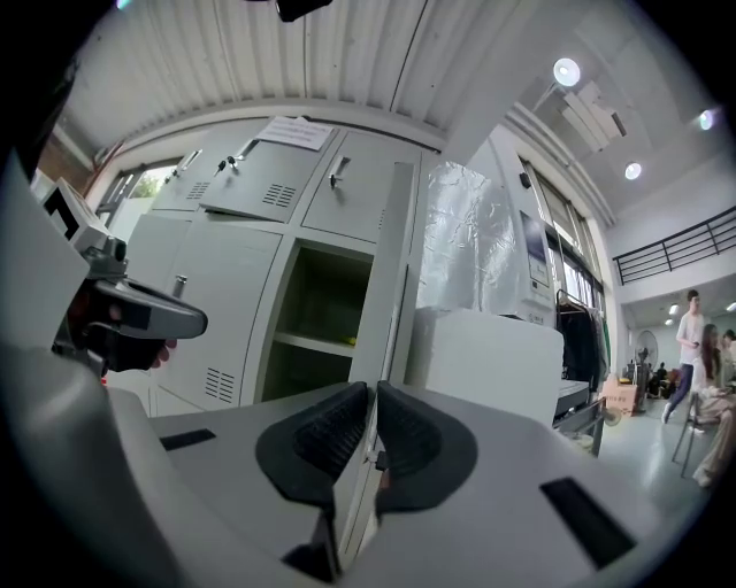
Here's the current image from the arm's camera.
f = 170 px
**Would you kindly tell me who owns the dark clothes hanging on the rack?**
I'm sorry, but the photo can't tell me who owns those clothes.

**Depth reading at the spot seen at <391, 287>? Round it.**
Approximately 0.13 meters

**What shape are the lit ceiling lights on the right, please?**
Round

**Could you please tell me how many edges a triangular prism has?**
Nine edges

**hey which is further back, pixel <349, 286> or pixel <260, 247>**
Pixel <349, 286>

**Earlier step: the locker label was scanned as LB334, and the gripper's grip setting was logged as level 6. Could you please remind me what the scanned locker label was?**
The scanned locker label was LB334.

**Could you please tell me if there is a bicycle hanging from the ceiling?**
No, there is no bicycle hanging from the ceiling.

